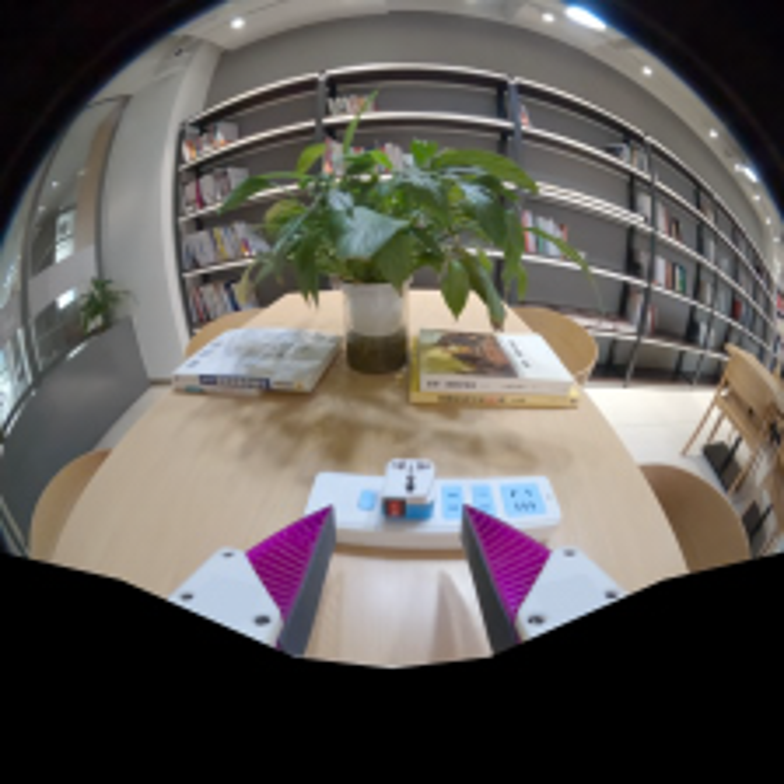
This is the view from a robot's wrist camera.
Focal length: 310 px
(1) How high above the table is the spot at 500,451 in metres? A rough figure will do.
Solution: about 0.00m
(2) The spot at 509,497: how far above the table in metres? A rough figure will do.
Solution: about 0.03m
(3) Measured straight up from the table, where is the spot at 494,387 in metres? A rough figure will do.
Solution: about 0.03m
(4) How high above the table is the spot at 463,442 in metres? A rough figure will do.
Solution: about 0.00m
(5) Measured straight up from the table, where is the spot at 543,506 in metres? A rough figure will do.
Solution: about 0.03m
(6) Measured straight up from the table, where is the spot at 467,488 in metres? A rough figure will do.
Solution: about 0.03m
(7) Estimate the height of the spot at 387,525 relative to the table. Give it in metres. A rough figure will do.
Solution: about 0.03m
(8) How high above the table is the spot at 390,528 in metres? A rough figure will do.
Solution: about 0.03m
